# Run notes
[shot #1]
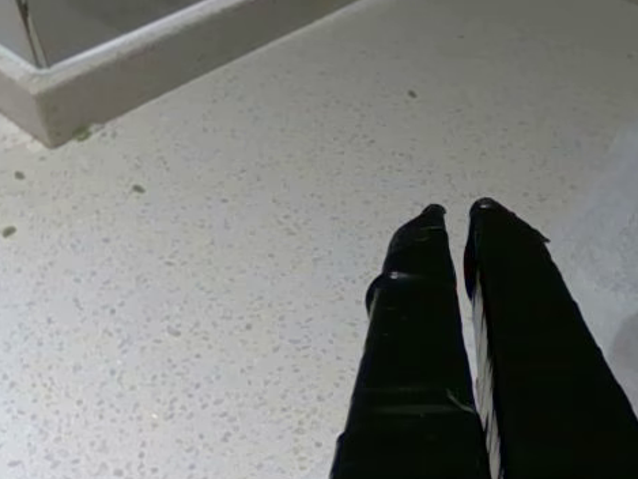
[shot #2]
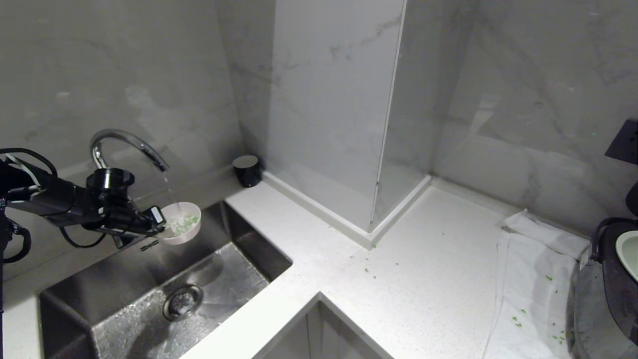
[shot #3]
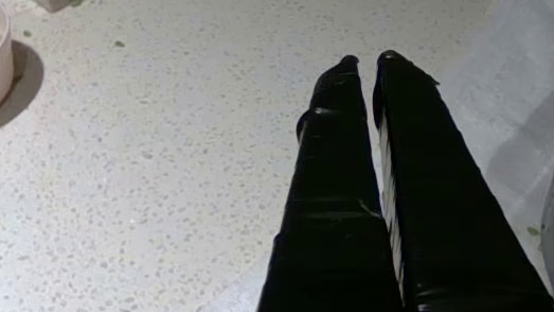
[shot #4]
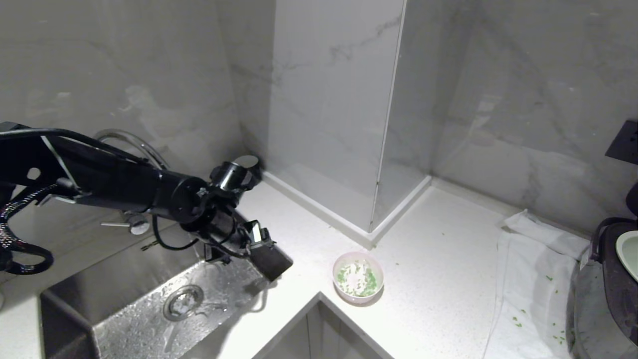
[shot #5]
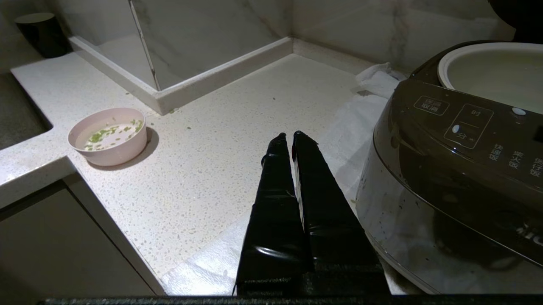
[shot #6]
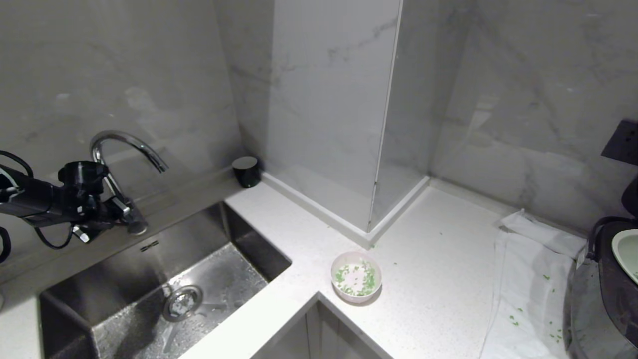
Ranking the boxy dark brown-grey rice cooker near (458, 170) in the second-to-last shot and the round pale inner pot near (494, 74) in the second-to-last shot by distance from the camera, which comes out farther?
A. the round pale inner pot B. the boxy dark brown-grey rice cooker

A

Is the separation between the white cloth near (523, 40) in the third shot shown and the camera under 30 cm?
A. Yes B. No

B

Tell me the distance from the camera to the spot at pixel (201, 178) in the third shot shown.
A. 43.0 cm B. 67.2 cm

A

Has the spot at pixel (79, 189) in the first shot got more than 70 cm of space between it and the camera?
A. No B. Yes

A

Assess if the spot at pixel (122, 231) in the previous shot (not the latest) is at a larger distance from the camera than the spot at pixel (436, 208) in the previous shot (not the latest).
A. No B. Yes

B

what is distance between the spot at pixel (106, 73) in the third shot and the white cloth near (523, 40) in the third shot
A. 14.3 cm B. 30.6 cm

B

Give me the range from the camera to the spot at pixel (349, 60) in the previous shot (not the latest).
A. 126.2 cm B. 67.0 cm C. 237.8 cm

B

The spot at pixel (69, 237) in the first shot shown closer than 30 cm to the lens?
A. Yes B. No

B

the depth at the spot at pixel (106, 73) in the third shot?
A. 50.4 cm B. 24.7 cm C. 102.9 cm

A

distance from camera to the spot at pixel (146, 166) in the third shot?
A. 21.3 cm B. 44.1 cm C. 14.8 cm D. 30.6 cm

B

